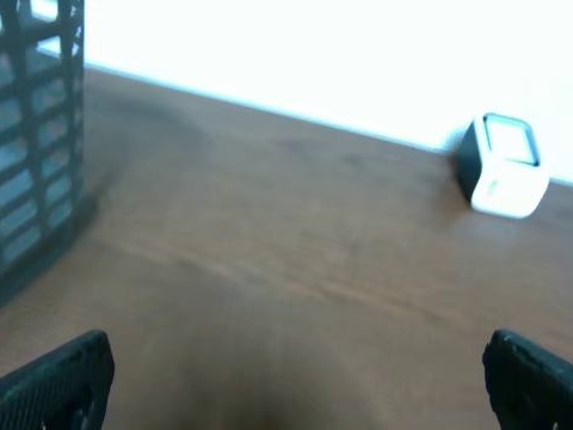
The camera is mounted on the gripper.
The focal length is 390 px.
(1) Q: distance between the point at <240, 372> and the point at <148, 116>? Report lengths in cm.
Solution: 38.2 centimeters
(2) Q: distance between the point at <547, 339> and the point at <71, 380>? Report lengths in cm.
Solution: 39.3 centimeters
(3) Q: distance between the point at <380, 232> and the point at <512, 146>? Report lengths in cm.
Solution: 22.5 centimeters
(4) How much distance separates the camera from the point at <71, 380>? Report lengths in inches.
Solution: 3.2 inches
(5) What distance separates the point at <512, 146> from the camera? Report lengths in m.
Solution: 0.486 meters
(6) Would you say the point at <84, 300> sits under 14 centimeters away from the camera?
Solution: no
